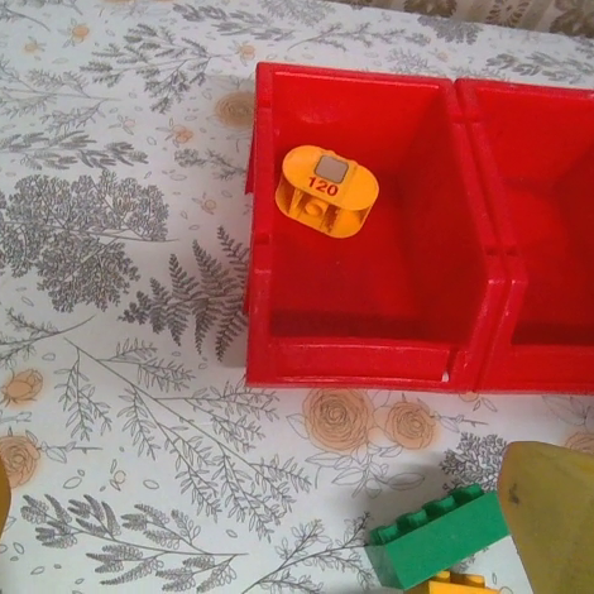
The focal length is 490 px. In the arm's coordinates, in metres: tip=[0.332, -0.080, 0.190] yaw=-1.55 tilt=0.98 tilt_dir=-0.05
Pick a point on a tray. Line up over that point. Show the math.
Tray: at (365, 364)
Going straight down, the gripper lands at: (216, 533)
Gap right in the picture ≈ 0.074 m
Gap up in the picture ≈ 0.075 m
Picture right, in the arm's axes = (cos(yaw), sin(yaw)) = (cos(-1.55), sin(-1.55)) = (0.021, -1.000)
Picture up, in the arm's axes = (-sin(yaw), cos(yaw)) = (1.000, 0.021)
Move = gap right × picture right + gap up × picture up = 0.074 × (0.021, -1.000) + 0.075 × (1.000, 0.021) = (0.077, -0.072) m
Target = tip + move = (0.332, -0.080) + (0.077, -0.072) = (0.409, -0.152) m
Length of the move = √(0.077² + (-0.072)²) = 0.105 m
Lined up before moving (within 0.02 m)? 0.105 ≥ 0.02, so no
